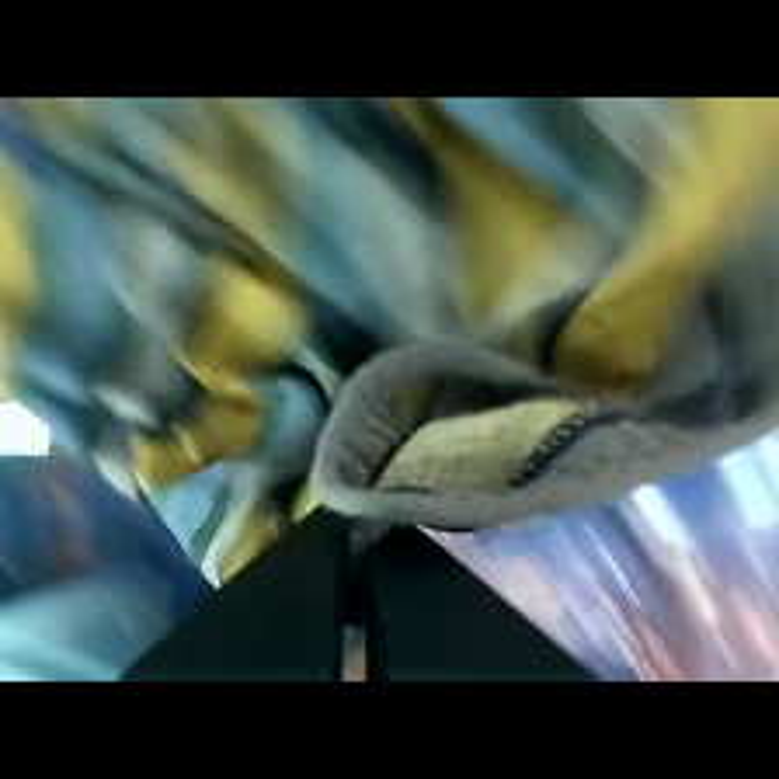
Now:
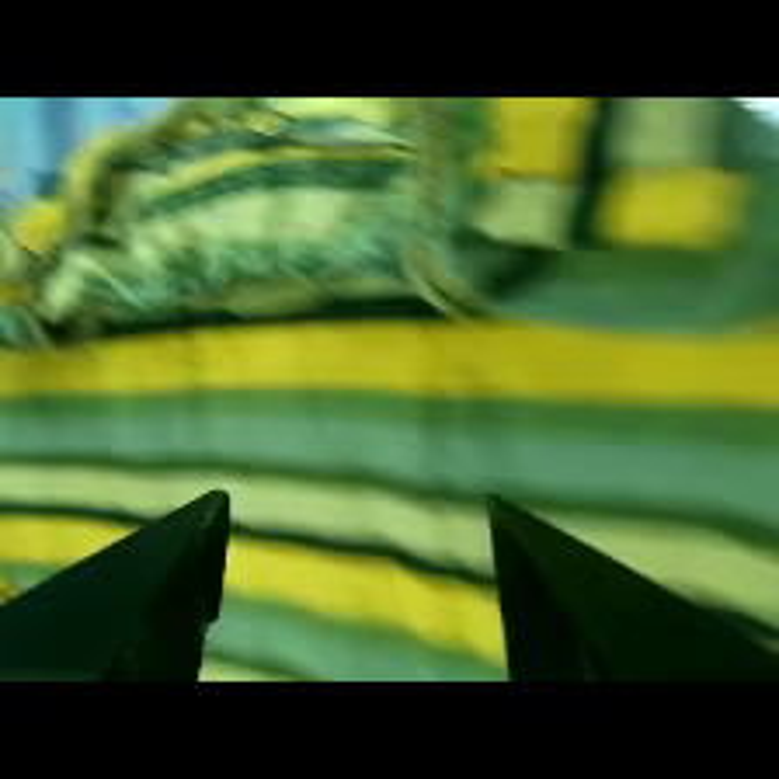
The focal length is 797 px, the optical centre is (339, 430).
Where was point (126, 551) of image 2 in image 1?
on the gripper
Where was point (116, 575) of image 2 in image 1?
on the gripper
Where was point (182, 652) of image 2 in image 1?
on the gripper
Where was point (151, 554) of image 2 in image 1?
on the gripper
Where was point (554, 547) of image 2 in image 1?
on the gripper
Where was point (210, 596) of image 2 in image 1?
on the gripper
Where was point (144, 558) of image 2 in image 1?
on the gripper
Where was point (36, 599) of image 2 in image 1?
on the gripper
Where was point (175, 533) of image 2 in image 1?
on the gripper
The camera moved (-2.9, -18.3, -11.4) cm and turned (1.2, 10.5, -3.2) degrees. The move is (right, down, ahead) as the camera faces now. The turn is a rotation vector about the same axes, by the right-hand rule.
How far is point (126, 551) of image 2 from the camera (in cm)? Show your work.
Same point in image 1: it moves with the camera, so can't triangulate
Estimated depth: about 13.0 cm
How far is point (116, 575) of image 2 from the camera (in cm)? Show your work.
Same point in image 1: it moves with the camera, so can't triangulate
Estimated depth: about 12.1 cm
